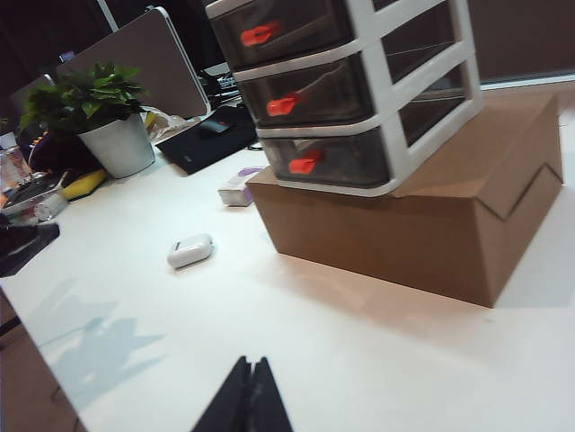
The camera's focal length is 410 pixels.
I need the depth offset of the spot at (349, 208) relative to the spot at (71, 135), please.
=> approximately -61.9cm
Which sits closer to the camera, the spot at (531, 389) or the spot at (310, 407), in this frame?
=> the spot at (531, 389)
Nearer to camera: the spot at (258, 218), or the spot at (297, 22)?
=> the spot at (297, 22)
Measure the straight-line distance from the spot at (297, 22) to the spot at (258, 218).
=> approximately 31.0cm
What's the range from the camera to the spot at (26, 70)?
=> approximately 401.7cm
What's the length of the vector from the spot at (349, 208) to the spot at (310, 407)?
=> approximately 14.8cm
